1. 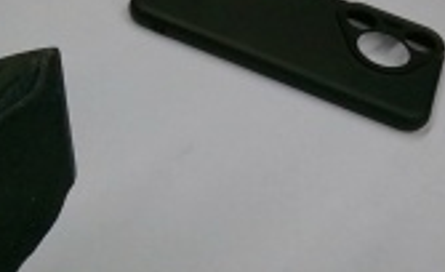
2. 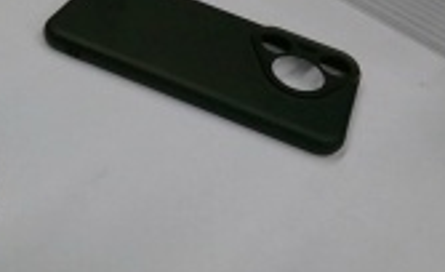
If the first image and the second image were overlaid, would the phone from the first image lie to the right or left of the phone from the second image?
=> Right.
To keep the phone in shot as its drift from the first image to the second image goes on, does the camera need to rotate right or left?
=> Left.
